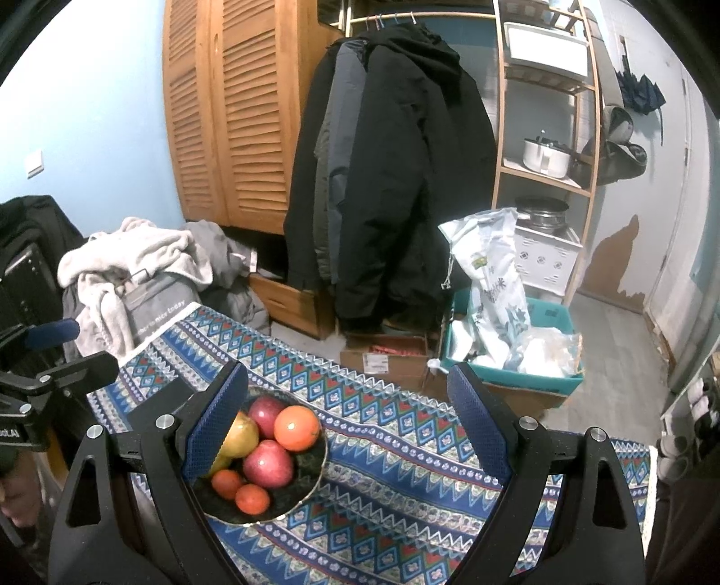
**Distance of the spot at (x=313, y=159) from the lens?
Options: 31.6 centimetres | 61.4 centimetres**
61.4 centimetres

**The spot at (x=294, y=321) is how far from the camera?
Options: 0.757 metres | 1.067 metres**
1.067 metres

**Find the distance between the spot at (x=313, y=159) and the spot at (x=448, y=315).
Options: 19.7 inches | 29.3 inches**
19.7 inches

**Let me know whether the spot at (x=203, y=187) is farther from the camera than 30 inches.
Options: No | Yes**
Yes

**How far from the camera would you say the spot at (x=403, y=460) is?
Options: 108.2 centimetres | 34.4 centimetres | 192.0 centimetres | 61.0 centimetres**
34.4 centimetres

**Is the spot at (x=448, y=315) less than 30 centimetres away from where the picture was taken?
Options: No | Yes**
No

